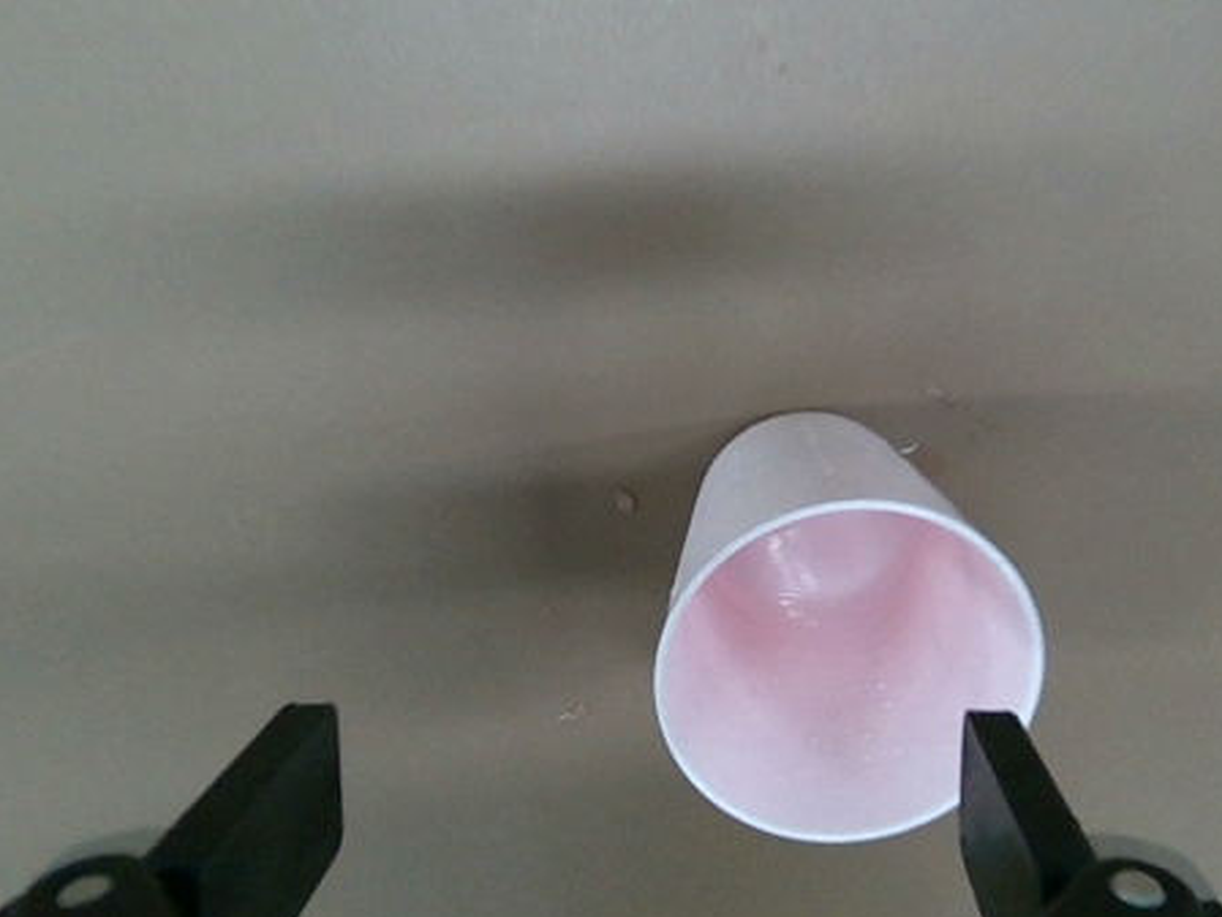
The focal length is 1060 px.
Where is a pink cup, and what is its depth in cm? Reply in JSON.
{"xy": [842, 621], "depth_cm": 27.5}
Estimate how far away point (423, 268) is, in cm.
26.3
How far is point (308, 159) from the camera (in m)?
0.254
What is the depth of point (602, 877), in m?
0.312
